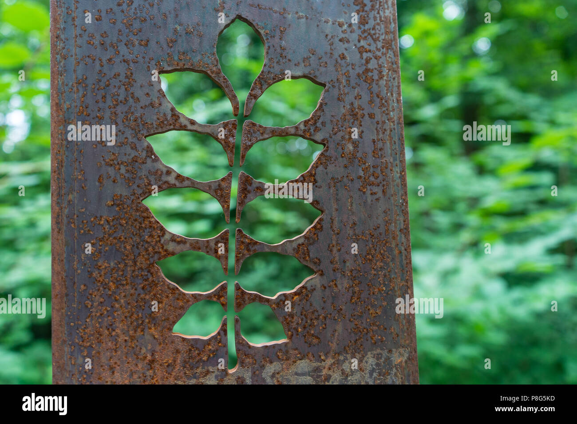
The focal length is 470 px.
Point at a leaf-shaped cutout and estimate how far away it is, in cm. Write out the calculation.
Pixel: (240, 55)
Edges: (237, 18), (242, 108)
Size in pixels = √((242 − 237)² + (108 − 18)²) = 90 px
Physical size ≈ 5.3 cm
Depth = focal length × physical size / size in pixels = 470 × 5.3 / 90 = 27.7 cm
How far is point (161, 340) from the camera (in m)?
0.12
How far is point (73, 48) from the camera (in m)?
0.12
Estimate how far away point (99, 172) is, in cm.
11.5
